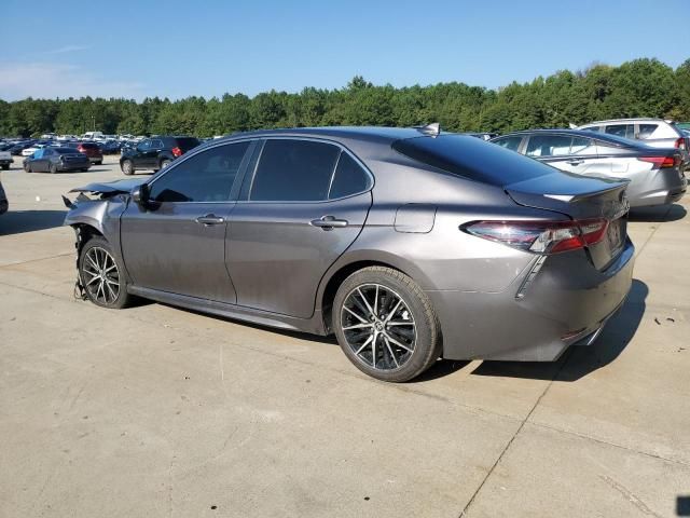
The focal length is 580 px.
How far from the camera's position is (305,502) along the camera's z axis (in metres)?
2.64

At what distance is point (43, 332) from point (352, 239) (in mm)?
3014

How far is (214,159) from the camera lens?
15.6 ft

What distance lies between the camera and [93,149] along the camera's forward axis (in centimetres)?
3488

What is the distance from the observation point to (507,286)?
3.24m

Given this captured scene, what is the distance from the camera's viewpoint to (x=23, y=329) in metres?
5.10

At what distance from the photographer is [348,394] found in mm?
3674

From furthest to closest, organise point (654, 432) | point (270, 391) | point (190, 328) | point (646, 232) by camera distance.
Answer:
point (646, 232)
point (190, 328)
point (270, 391)
point (654, 432)

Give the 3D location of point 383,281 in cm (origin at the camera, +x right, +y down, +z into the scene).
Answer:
(24, 14, 364)

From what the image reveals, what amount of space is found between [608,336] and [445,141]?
1.96 meters

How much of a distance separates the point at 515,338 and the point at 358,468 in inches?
46.1

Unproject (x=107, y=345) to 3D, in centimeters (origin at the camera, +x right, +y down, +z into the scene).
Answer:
(-190, 69, 466)

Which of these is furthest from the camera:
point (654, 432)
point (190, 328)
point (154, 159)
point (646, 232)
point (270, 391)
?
point (154, 159)

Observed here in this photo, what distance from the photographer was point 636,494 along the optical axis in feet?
8.48

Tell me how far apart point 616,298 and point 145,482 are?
2.92 m

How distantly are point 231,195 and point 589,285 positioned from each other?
264 centimetres

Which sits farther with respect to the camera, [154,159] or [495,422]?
[154,159]

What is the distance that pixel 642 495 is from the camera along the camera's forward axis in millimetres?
2576

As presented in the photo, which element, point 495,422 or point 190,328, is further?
point 190,328

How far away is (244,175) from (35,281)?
12.6 feet

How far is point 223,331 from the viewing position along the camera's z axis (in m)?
4.88

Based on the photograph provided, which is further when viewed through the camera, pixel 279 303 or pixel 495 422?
pixel 279 303

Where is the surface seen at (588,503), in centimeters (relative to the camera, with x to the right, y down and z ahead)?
(106, 106, 254)
